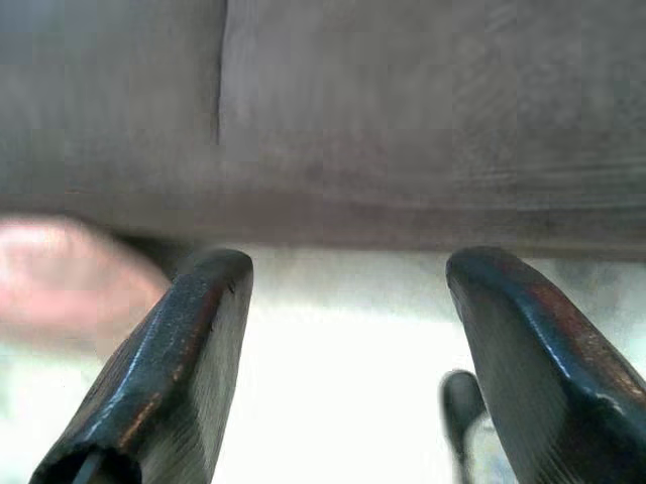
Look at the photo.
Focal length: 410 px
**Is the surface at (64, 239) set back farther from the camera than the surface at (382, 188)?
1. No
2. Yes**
2

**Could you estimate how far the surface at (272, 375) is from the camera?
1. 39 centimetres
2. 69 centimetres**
2

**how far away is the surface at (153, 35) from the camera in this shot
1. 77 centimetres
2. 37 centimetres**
2

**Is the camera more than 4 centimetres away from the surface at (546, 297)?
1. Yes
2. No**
1

